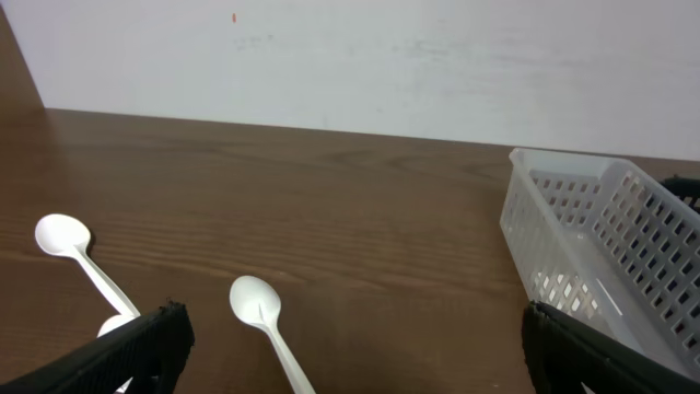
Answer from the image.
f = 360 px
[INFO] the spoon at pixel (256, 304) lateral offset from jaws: left: 7.7 cm
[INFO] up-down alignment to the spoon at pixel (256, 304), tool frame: down: 13.3 cm
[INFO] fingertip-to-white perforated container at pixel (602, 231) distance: 39.7 cm
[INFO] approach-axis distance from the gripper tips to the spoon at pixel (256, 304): 14.9 cm
